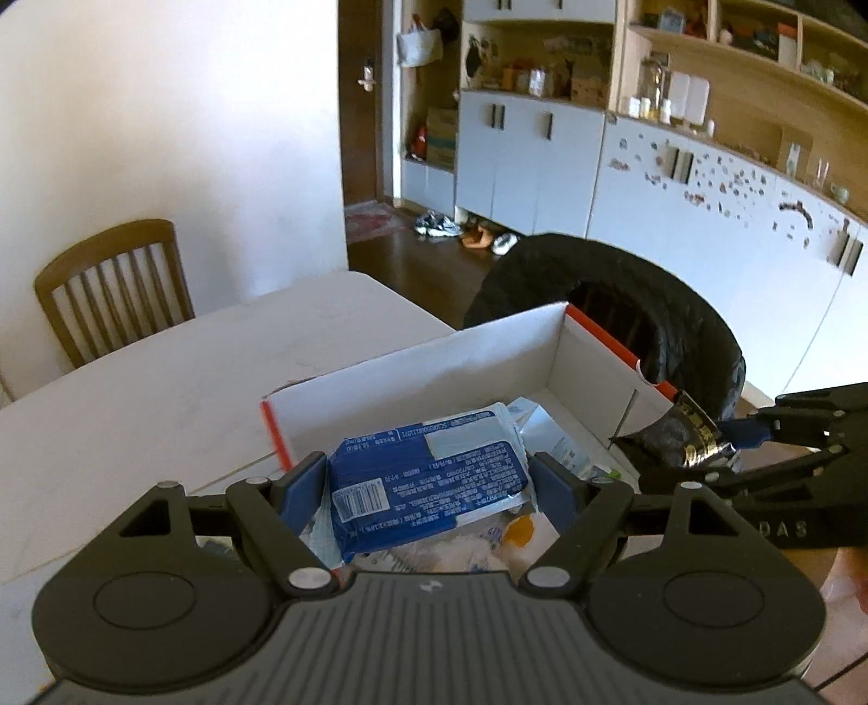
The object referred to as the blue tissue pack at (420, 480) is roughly 2.8 inches long.
